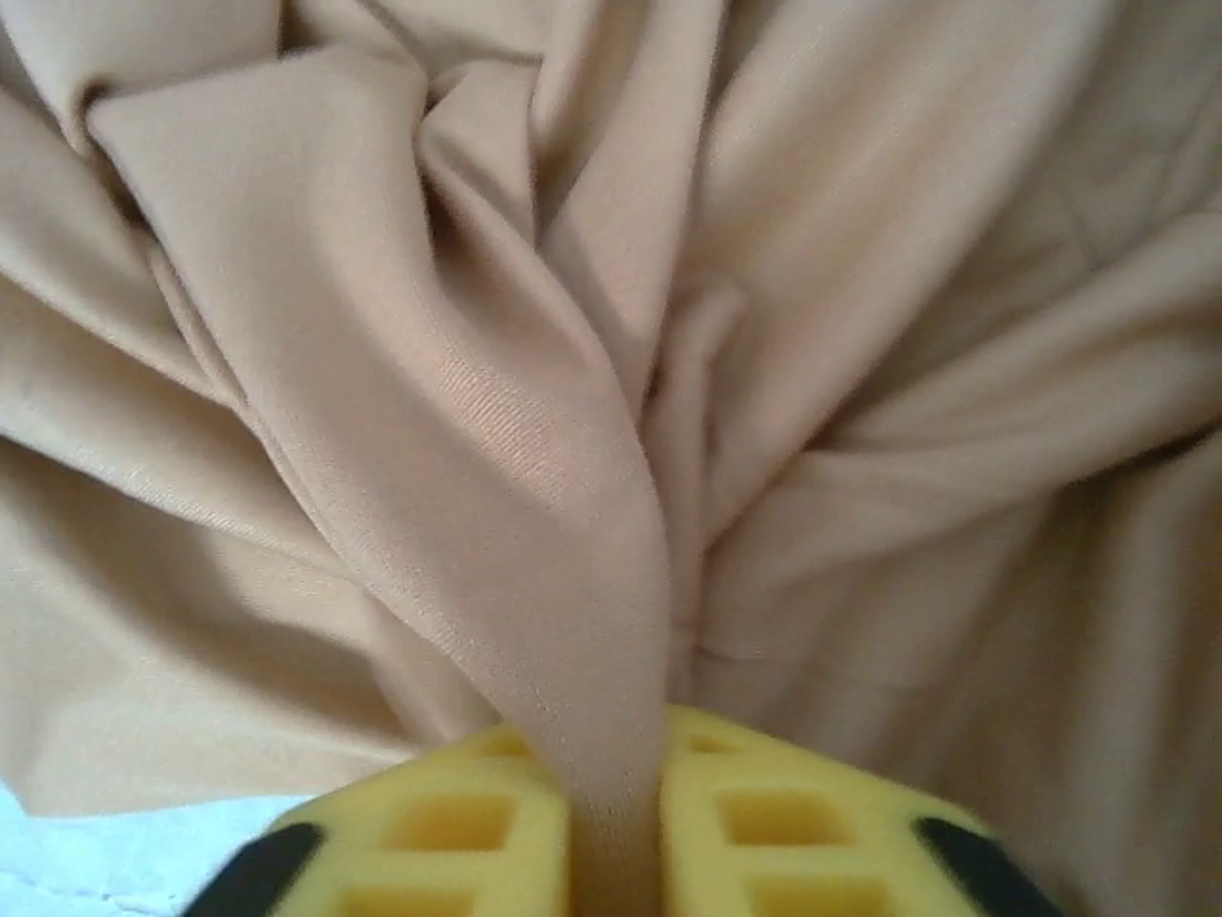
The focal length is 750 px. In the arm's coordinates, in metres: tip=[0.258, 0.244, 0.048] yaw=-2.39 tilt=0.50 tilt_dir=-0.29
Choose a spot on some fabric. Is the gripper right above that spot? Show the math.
Fabric: at (558, 367)
Spot straight below the gripper: (614, 744)
Error right in the picture ≈ -0.005 m
Error up in the picture ≈ 0.046 m
Picture right, in the arm's axes = (cos(yaw), sin(yaw)) = (cos(-2.39), sin(-2.39)) = (-0.731, -0.683)
Picture up, in the arm's axes = (-sin(yaw), cos(yaw)) = (0.683, -0.731)
Move = error right · picture right + error up · picture up = -0.005 · (-0.731, -0.683) + 0.046 · (0.683, -0.731) = (0.035, -0.030) m
New position = tip + move = (0.258, 0.244) + (0.035, -0.030) = (0.293, 0.214) m
Distance to move = √(0.035² + (-0.030)²) = 0.046 m
Lined up (within 0.02 m)? 0.046 ≥ 0.02, so no
